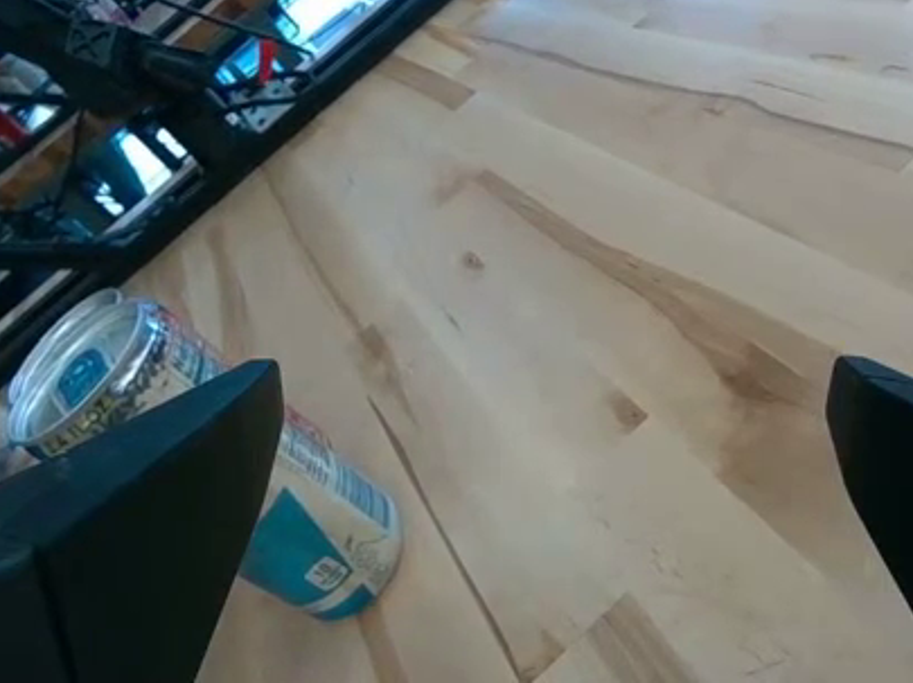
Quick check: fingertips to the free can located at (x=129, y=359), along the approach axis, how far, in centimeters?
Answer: ~9.3 centimeters
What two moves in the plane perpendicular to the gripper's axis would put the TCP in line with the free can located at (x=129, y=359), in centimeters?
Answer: 11.6 centimeters to the left, 4.0 centimeters down
